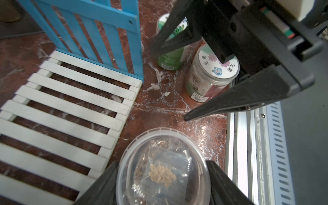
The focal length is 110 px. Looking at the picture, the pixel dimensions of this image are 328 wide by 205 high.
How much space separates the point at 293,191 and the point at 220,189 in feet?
0.92

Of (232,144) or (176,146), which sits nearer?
(176,146)

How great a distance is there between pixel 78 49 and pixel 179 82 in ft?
0.78

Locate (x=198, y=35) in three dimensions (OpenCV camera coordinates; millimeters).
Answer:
(48, -85, 157)

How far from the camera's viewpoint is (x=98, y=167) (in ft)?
0.61

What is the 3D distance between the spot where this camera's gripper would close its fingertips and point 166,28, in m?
0.13

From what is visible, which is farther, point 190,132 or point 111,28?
point 190,132

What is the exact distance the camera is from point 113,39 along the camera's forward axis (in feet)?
0.63

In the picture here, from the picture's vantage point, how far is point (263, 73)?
0.08m

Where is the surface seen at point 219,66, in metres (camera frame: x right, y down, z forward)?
(0.103, -0.061, 0.209)

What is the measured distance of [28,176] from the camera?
0.591 feet

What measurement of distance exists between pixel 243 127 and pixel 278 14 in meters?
0.23

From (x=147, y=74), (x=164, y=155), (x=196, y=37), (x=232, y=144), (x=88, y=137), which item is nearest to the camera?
(x=164, y=155)

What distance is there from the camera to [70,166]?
0.19m

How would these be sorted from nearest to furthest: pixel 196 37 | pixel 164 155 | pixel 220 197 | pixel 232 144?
pixel 220 197 < pixel 164 155 < pixel 196 37 < pixel 232 144

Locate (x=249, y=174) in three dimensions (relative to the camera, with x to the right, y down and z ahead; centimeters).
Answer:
(16.7, 13.2, 22.4)

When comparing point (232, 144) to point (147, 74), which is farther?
point (147, 74)

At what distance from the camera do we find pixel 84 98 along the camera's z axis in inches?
9.03

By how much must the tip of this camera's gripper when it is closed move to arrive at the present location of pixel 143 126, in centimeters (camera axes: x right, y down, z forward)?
(-4.2, -0.4, 14.3)

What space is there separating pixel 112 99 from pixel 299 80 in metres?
0.26

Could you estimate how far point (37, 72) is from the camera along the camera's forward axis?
0.24 m

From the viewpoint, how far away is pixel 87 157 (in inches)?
7.48

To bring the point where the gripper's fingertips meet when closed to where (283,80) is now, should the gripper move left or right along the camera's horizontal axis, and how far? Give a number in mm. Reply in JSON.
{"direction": "right", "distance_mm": 76}

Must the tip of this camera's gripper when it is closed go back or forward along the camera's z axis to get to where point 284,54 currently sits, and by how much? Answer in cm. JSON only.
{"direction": "back", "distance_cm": 2.0}

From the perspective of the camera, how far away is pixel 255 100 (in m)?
0.08

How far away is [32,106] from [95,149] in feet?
0.49

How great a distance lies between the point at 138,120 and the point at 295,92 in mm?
220
